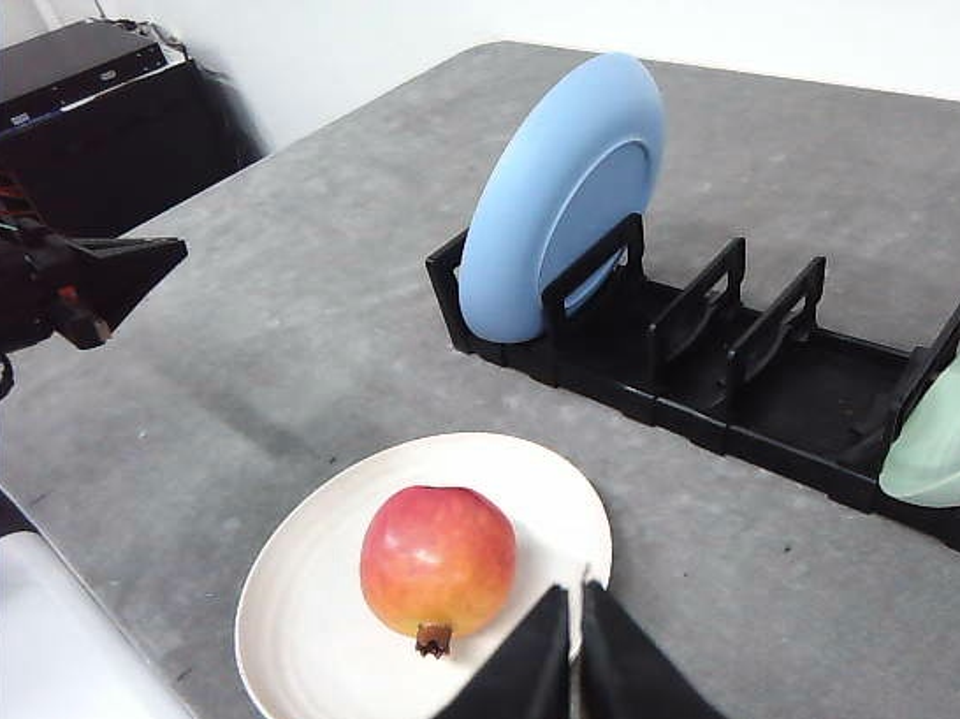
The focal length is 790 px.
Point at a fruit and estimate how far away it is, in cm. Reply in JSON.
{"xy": [438, 545], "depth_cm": 38.5}
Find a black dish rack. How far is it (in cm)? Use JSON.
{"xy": [765, 387], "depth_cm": 50.1}
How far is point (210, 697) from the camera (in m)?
0.417
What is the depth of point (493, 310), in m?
0.489
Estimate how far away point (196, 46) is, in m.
1.654
